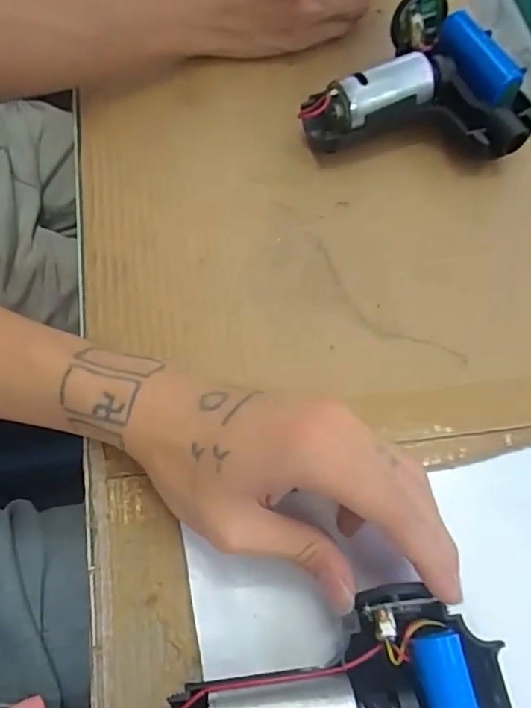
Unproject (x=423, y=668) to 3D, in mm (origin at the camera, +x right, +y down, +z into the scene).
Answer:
(61, 127, 215)

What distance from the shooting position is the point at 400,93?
382 millimetres

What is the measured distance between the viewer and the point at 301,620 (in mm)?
253

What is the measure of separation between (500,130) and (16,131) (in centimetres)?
53.4

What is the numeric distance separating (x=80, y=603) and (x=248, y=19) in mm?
430

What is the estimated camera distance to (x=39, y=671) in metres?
0.357

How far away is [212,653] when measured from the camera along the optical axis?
0.241 metres

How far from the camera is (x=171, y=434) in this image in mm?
237

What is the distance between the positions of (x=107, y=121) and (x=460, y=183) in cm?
24.3

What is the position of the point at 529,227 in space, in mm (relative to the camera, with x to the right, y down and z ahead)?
(158, -72, 373)

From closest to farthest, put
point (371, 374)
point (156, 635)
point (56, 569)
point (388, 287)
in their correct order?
point (156, 635)
point (371, 374)
point (388, 287)
point (56, 569)

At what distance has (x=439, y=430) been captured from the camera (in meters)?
0.300

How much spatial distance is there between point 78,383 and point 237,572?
0.388 feet

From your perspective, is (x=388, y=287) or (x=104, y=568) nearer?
(x=104, y=568)

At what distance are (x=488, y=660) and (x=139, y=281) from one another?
0.269 m

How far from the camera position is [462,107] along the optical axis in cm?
38.7

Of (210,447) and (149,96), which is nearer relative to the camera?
(210,447)

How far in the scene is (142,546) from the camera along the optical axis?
10.48 inches

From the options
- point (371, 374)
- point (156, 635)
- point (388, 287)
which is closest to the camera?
point (156, 635)

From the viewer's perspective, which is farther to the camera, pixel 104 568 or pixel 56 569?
pixel 56 569

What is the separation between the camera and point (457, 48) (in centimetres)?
38.6

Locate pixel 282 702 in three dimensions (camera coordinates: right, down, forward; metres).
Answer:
(0.005, 0.140, 0.209)

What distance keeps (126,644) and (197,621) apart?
0.035 meters
